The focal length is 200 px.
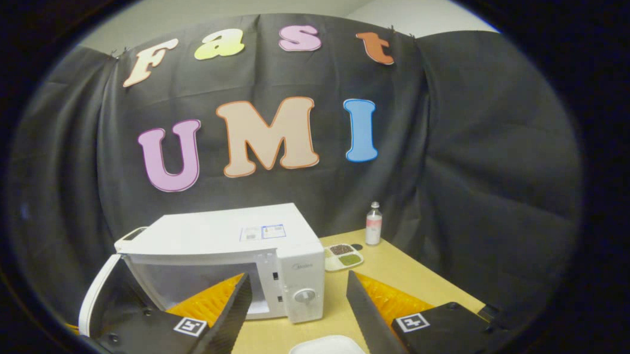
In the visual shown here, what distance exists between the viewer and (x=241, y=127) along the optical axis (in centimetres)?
65.3

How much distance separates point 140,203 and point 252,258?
0.699 metres

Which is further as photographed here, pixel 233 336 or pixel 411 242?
pixel 411 242

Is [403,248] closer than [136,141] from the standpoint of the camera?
No

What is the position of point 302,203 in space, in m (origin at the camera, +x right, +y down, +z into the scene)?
(-0.049, 0.122, 0.789)

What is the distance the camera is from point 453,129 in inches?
30.13

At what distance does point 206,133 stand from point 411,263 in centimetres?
92.1

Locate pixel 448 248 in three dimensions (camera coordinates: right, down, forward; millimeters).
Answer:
(754, 410, 808)

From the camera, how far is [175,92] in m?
0.558

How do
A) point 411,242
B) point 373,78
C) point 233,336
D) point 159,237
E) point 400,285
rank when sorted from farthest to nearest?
point 411,242 → point 373,78 → point 400,285 → point 159,237 → point 233,336

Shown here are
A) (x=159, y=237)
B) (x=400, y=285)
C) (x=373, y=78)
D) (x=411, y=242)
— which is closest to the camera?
(x=159, y=237)

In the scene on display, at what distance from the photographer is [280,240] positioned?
1.098 feet

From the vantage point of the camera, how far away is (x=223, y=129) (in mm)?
638

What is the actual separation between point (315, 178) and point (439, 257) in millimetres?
898

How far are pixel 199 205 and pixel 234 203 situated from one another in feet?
0.496

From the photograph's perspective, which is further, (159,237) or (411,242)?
(411,242)

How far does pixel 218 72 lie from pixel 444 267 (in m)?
1.572

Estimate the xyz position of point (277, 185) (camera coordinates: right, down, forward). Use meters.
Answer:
(-0.144, 0.038, 0.743)

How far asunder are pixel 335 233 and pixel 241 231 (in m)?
0.581

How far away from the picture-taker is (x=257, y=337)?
278mm

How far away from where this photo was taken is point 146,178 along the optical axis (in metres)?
0.576

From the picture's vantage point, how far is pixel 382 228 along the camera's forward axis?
0.944 metres

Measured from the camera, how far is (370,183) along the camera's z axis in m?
0.863
